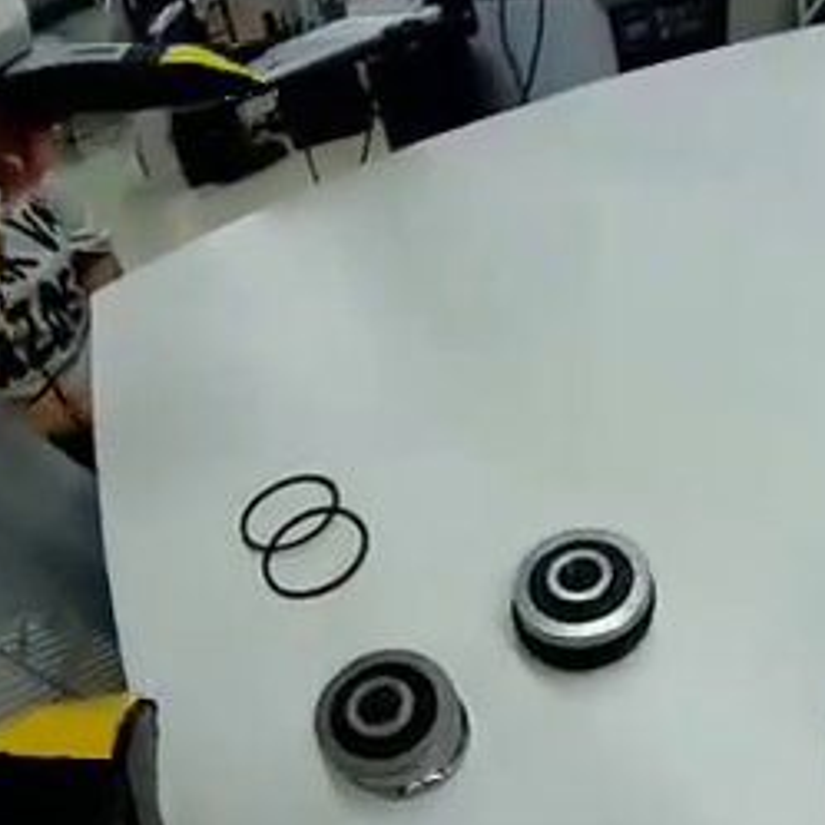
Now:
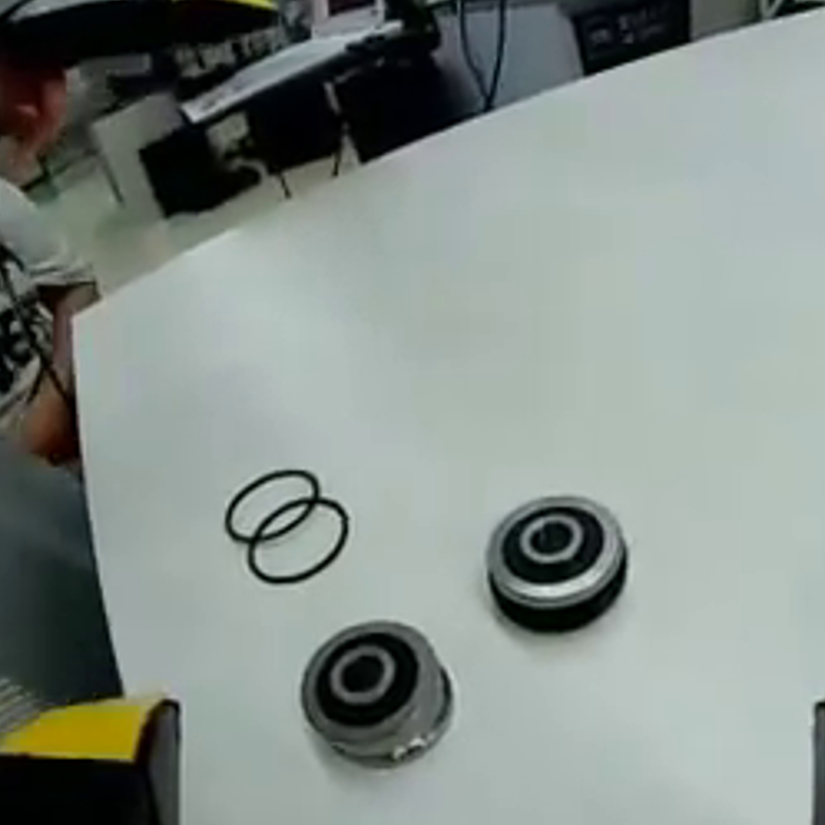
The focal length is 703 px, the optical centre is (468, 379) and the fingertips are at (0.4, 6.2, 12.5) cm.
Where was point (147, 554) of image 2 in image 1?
[159, 559]
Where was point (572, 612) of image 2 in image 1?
[597, 652]
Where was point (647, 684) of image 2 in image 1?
[671, 721]
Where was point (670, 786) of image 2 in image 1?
out of view
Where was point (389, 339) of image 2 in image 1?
[414, 341]
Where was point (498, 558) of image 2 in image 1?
[523, 592]
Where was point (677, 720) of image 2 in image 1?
[698, 765]
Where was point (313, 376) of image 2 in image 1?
[334, 373]
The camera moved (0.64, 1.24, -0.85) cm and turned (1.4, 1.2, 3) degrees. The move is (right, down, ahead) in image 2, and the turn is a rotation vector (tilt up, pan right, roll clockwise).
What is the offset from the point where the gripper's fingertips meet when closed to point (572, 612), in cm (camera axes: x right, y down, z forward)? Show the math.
In image 1: (597, 652)
Lens distortion: too large to triangulate
Estimated depth ≈ 19.4 cm
Right of the camera ≈ 3.0 cm
Down from the camera ≈ 6.7 cm
From the fingertips = (right, down, depth) - fingertips = (3.0, 6.7, 19.4) - (0.4, 6.2, 12.5) = (2.6, 0.5, 6.9) cm
Is that point where the fingertips would close? no
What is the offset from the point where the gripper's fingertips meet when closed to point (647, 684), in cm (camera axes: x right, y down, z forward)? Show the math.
In image 1: (671, 721)
Lens distortion: too large to triangulate
Estimated depth ≈ 17.9 cm
Right of the camera ≈ 5.0 cm
Down from the camera ≈ 8.5 cm
From the fingertips = (right, down, depth) - fingertips = (5.0, 8.5, 17.9) - (0.4, 6.2, 12.5) = (4.6, 2.3, 5.4) cm
Is that point where the fingertips would close? no
